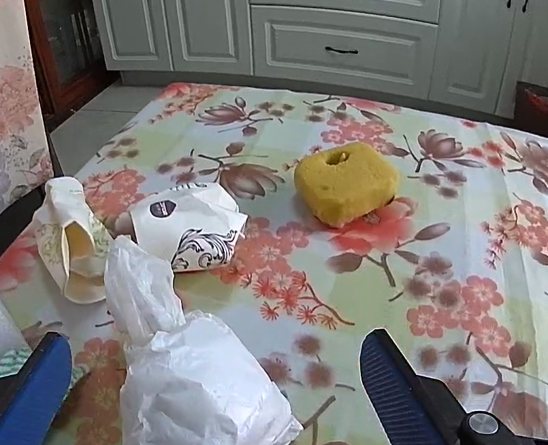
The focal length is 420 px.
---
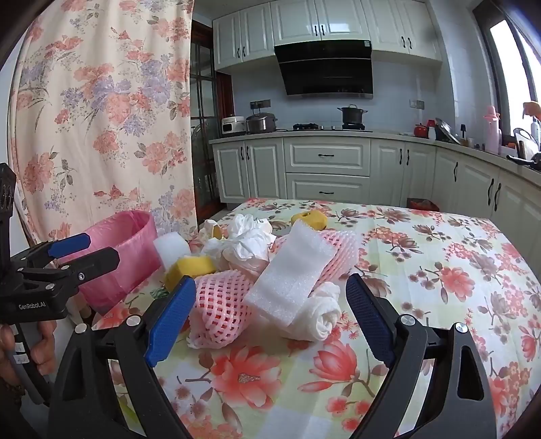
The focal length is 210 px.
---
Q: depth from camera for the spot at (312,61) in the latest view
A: The picture puts the spot at (312,61) in the latest view at a depth of 1502 mm.
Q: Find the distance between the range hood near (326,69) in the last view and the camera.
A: The estimated depth of the range hood near (326,69) in the last view from the camera is 1537 mm.
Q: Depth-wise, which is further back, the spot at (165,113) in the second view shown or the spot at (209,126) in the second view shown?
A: From the camera's viewpoint, the farther of the spot at (165,113) in the second view shown and the spot at (209,126) in the second view shown is the spot at (209,126) in the second view shown.
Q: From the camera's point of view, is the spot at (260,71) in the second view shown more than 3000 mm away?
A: No
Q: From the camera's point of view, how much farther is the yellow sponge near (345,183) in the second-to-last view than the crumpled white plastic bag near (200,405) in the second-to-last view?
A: The depth of the yellow sponge near (345,183) in the second-to-last view exceeds that of the crumpled white plastic bag near (200,405) in the second-to-last view by 150 mm.
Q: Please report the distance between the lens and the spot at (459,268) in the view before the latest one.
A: The scene depth at the spot at (459,268) in the view before the latest one is 268 mm.
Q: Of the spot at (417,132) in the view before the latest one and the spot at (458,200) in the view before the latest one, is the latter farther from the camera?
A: No
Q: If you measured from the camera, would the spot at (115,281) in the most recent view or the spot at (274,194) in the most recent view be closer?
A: Weighing the spot at (115,281) in the most recent view against the spot at (274,194) in the most recent view for camera distance, the nearer is the spot at (115,281) in the most recent view.
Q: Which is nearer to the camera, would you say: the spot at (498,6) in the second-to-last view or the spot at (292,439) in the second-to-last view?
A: In the depth comparison of the spot at (498,6) in the second-to-last view and the spot at (292,439) in the second-to-last view, the closer one is the spot at (292,439) in the second-to-last view.
